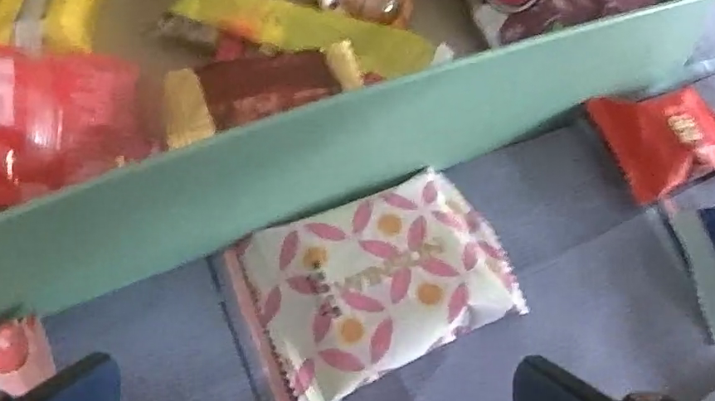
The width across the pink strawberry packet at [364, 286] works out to 55 mm.
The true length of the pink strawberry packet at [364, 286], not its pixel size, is 84 mm.
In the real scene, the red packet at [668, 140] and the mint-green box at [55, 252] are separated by 223 mm, point to point.
